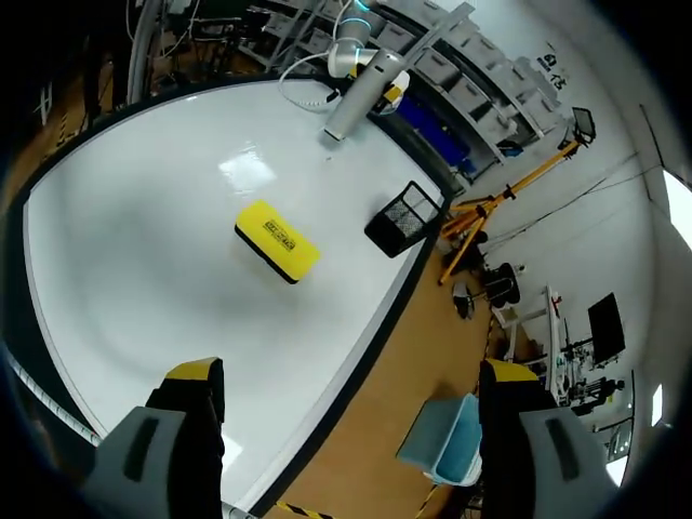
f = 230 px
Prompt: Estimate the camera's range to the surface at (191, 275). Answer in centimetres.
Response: 21 cm, roughly.

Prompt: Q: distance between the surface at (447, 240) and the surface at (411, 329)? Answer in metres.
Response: About 1.06 m apart.

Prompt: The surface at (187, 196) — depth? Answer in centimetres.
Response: It's about 23 cm away.

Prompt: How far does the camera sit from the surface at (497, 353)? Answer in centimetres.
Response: Looks like 197 cm.

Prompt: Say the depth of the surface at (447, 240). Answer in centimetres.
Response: 206 cm from the camera.

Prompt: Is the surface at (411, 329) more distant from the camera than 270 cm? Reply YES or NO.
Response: NO

